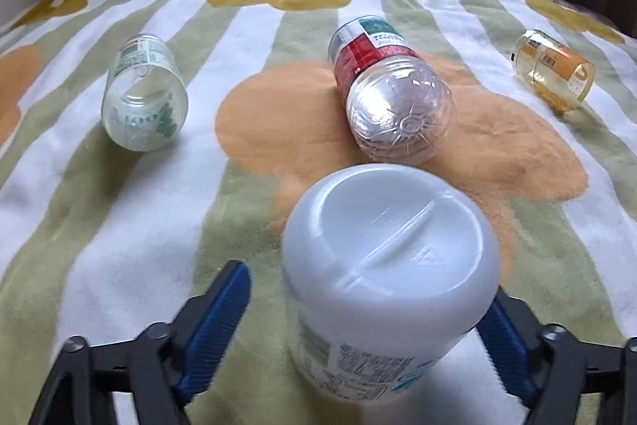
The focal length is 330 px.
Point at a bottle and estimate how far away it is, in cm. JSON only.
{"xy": [400, 108], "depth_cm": 19.6}
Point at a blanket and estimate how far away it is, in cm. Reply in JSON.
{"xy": [633, 213], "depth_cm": 20.6}
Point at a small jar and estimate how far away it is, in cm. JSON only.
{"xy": [391, 259], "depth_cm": 7.9}
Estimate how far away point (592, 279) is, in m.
0.166
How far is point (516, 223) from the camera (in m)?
0.200
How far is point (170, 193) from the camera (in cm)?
19.0
